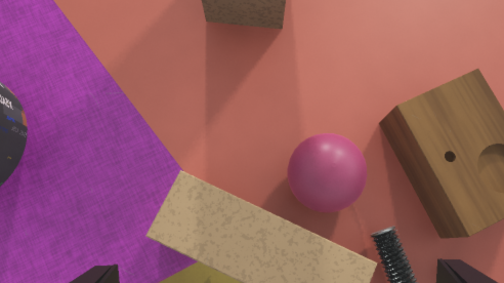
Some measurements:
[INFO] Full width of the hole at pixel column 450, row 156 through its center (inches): 0.3
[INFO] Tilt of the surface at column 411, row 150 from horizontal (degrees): 90
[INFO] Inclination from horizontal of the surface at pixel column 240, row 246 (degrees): 0
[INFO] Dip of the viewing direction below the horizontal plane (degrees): 76
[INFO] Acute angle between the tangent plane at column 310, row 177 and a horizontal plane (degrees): 36
